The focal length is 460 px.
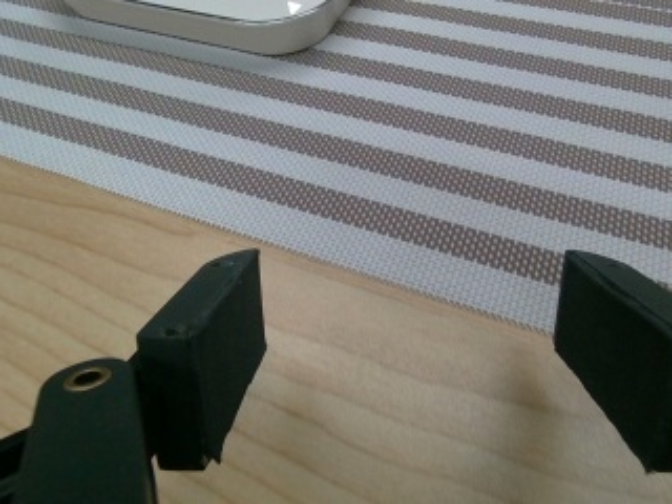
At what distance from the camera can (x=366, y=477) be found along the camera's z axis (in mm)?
107

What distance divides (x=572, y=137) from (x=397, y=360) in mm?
100

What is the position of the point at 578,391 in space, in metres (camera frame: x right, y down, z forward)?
(0.061, 0.035, 0.109)

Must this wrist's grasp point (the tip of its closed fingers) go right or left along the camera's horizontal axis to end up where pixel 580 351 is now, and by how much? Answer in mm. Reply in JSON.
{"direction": "right", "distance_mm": 29}

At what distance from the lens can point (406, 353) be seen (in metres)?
0.121

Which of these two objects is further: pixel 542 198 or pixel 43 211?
pixel 43 211

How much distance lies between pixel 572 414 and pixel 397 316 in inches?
1.97

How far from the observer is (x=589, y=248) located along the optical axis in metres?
0.129

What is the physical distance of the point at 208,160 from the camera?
0.167 metres

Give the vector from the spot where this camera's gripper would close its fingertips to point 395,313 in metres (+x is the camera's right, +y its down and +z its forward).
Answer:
(-0.001, 0.009, 0.016)

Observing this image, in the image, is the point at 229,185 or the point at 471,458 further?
the point at 229,185

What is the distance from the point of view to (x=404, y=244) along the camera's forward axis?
138 mm

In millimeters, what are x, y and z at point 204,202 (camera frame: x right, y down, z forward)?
(-44, -17, 157)

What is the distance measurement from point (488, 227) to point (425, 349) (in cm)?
4.4

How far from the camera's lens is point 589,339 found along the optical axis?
81 millimetres

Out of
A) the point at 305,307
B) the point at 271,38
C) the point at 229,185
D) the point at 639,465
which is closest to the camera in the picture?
the point at 639,465

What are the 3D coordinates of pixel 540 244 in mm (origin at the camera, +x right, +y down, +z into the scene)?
(61, -2, 132)

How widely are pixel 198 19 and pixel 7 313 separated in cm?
13.1

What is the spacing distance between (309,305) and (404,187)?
5.0 centimetres

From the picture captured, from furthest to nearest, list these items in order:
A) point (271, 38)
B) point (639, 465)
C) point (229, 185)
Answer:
point (271, 38), point (229, 185), point (639, 465)

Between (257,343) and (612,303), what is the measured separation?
0.067 meters

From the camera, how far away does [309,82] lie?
0.183 meters

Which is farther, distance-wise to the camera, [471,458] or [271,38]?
[271,38]

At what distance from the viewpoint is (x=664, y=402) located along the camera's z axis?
6.3 cm

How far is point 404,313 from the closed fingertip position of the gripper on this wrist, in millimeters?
18

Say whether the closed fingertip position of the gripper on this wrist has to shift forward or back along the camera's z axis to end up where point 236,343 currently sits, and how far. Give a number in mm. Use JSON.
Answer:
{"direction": "back", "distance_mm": 29}

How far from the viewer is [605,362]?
76mm
